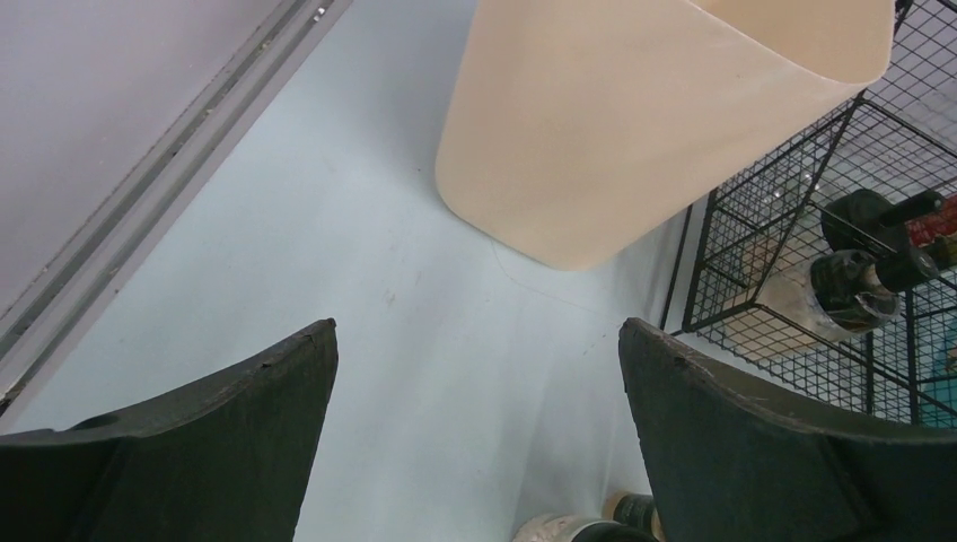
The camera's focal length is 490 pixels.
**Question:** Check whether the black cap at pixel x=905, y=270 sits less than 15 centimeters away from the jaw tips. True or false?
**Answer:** false

